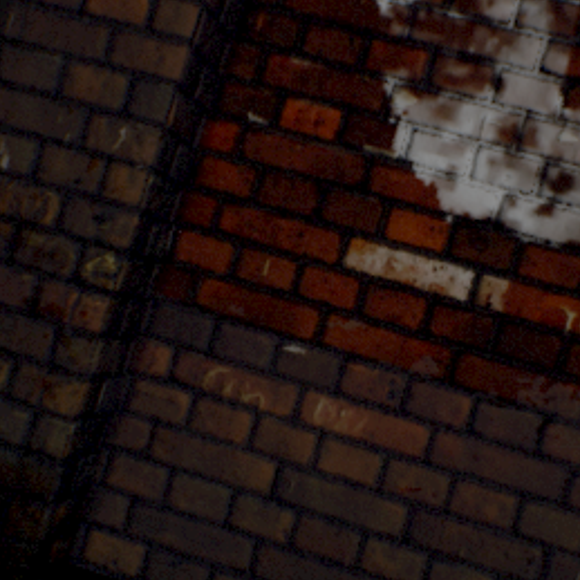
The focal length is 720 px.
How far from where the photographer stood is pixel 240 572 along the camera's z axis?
5.42 feet

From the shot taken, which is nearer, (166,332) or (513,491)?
(513,491)

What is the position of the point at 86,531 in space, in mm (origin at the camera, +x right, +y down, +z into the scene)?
(-469, 573, 1745)

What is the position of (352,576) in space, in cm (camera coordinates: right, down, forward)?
(15, 65, 159)

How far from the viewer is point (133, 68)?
1.60 m

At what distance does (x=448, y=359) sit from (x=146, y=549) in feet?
2.73

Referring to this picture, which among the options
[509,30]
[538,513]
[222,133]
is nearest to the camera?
[538,513]

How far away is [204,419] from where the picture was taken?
5.58 feet

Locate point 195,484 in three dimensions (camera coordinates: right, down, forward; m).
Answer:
(-0.21, 0.46, 1.69)

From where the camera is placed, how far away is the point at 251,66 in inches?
68.8

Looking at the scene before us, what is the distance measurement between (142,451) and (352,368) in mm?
536

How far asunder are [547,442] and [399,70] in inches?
36.0

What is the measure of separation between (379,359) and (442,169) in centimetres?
46

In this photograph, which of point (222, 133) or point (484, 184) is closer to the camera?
point (484, 184)

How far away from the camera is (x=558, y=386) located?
1.52 m

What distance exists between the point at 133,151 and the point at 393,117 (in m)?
0.58

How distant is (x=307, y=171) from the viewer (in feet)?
5.56

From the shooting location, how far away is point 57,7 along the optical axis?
1.65m

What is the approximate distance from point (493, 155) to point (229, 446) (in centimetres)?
90

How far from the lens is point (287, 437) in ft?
5.42

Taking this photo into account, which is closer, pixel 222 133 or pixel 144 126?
pixel 144 126

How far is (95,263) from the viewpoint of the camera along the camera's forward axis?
1.59m

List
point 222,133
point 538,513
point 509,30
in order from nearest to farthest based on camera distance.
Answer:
point 538,513, point 509,30, point 222,133
